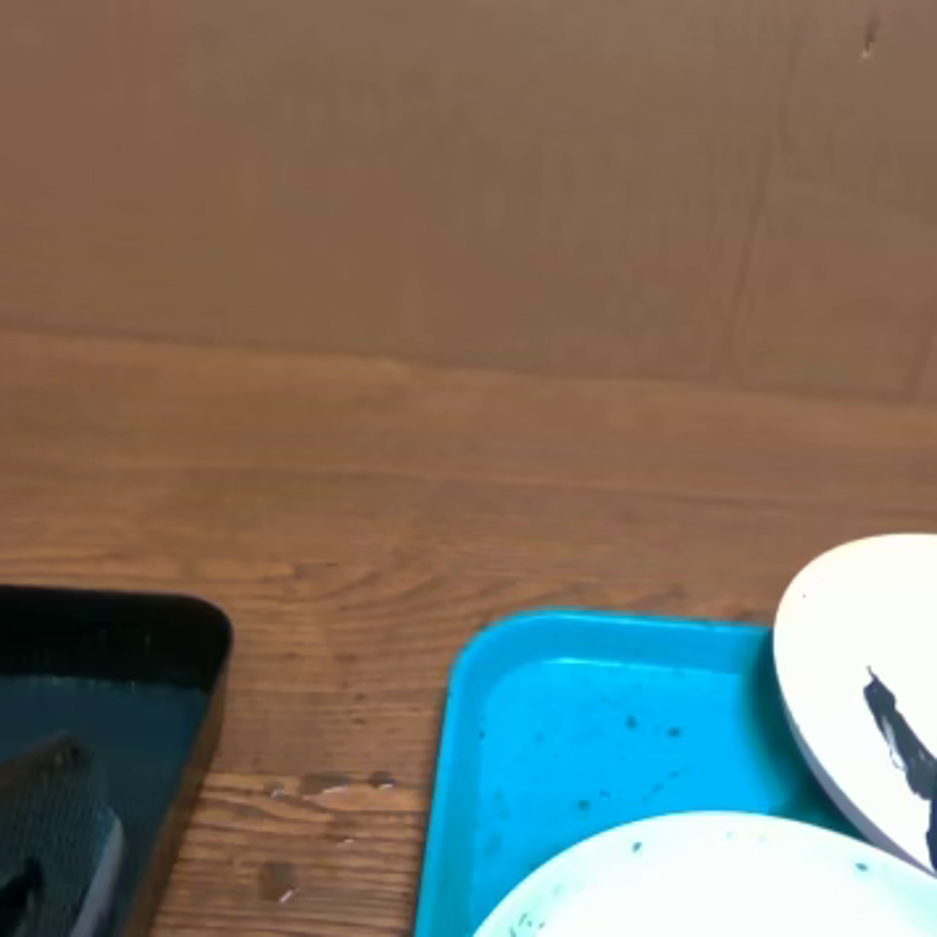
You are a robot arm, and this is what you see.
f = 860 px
Does a leftward translation of the gripper move it toward the tray at [617, 727]? (yes/no) no
Would a 0.4 metres advance along the gripper axis move the fingertips beyond the level of the tray at [617, 727]? (yes/no) yes
